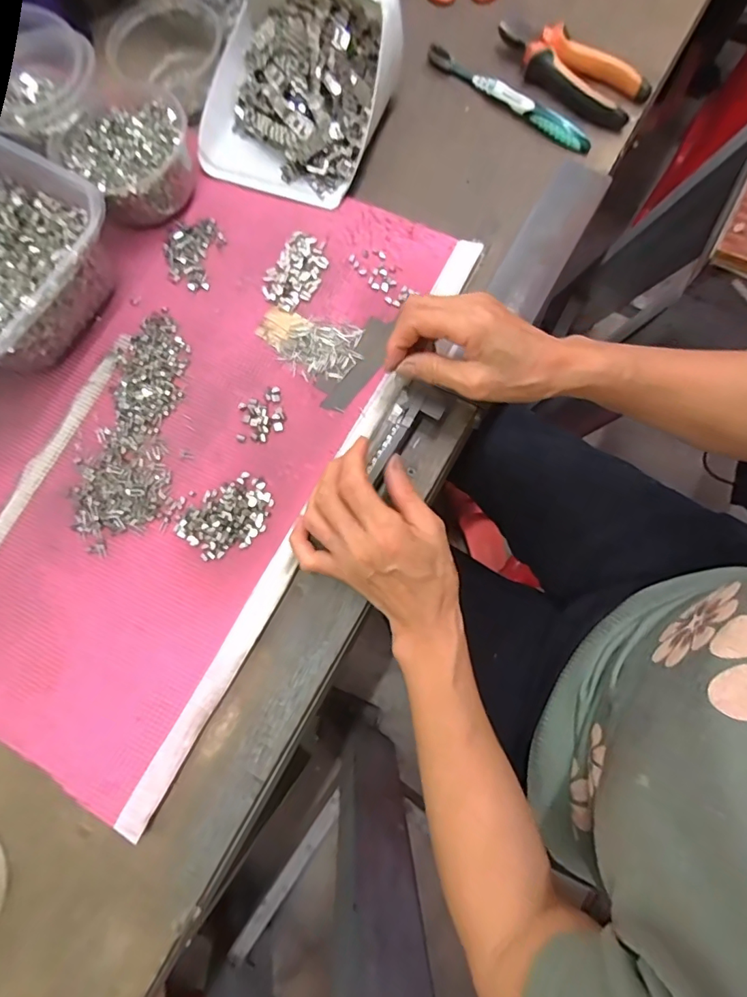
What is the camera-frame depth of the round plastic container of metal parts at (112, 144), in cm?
44.2
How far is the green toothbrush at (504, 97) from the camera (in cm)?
46.6
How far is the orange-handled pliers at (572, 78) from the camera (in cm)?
46.5
